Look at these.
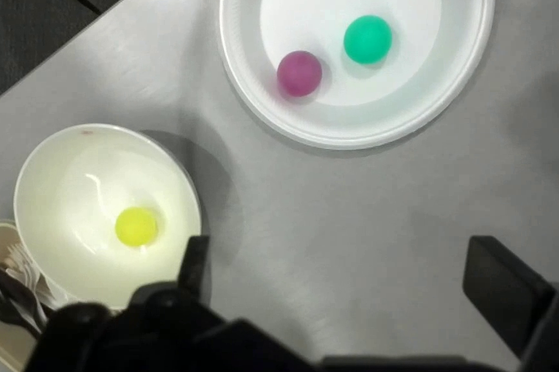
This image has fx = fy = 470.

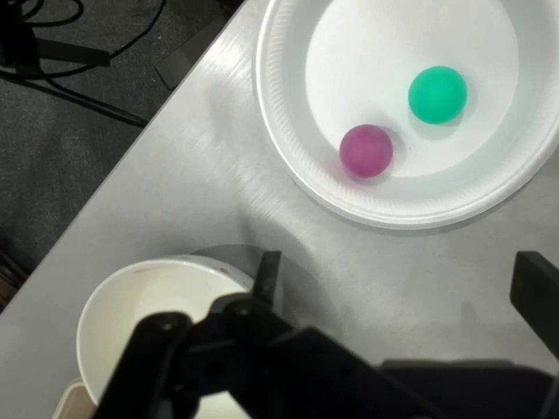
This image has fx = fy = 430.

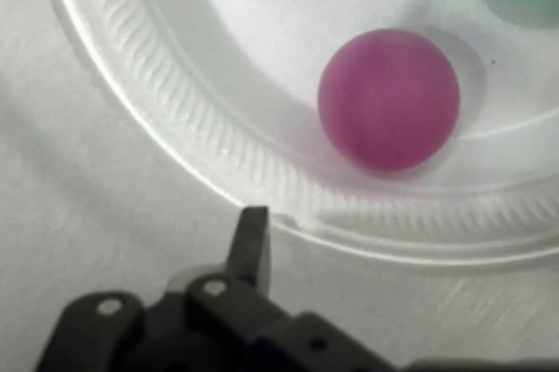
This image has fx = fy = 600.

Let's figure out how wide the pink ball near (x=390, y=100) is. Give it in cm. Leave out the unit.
4.0
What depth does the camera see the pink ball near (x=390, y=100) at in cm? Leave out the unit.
16.2
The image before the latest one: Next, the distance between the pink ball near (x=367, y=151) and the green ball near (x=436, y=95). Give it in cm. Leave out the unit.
6.0
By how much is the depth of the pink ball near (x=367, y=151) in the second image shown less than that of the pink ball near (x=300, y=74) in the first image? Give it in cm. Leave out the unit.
9.7
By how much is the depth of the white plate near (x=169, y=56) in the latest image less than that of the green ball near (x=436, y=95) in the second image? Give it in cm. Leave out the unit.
10.9
